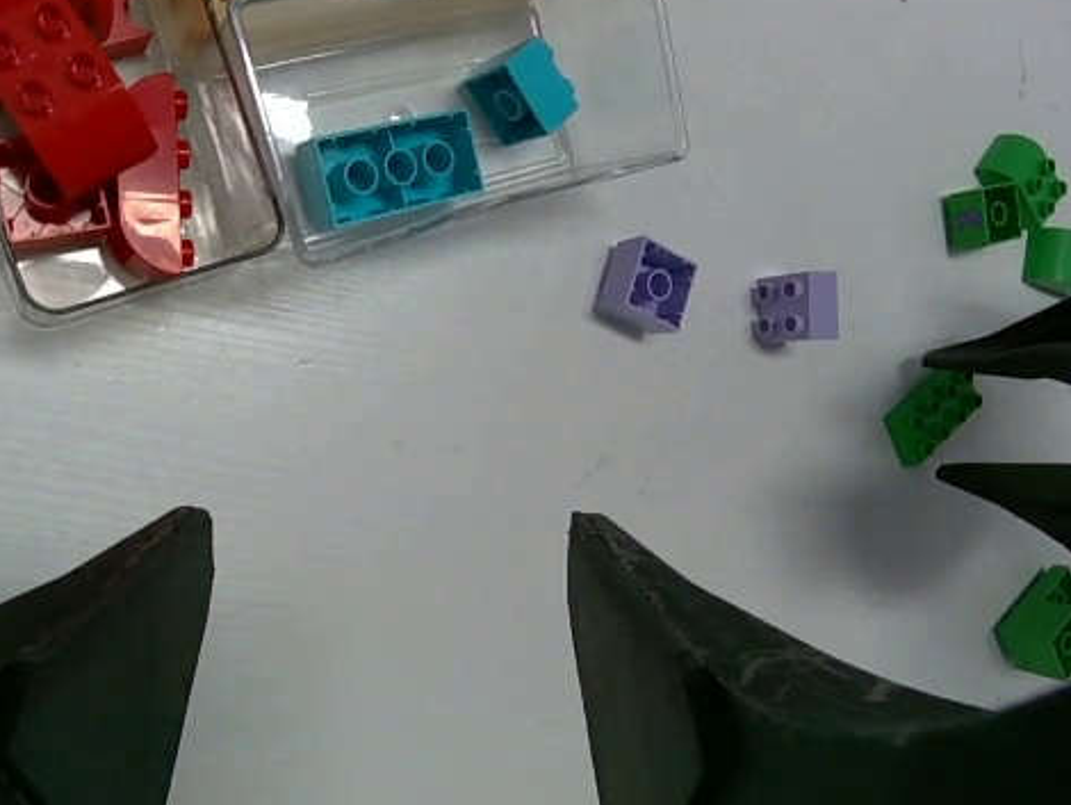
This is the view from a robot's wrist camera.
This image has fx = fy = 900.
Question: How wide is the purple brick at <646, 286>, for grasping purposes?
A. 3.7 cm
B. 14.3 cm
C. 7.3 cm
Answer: A

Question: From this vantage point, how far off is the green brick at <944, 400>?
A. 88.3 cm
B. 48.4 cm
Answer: B

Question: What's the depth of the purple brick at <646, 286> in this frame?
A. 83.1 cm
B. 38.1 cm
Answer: B

